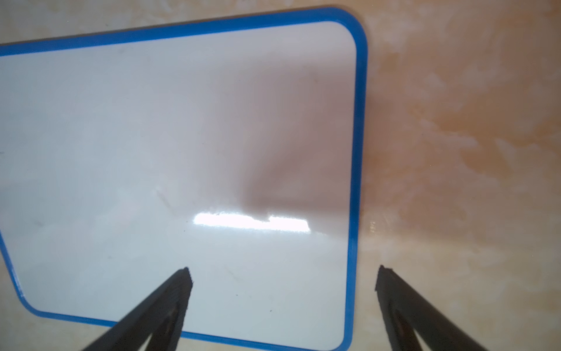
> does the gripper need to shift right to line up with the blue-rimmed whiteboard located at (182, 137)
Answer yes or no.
No
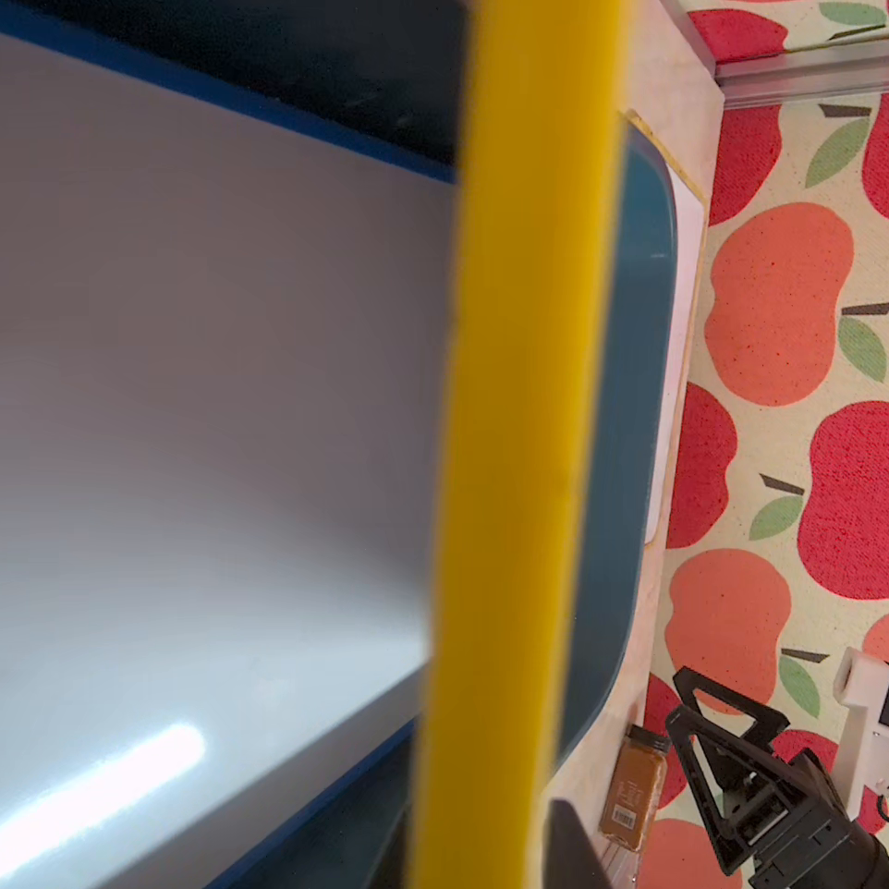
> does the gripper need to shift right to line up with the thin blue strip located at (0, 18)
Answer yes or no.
No
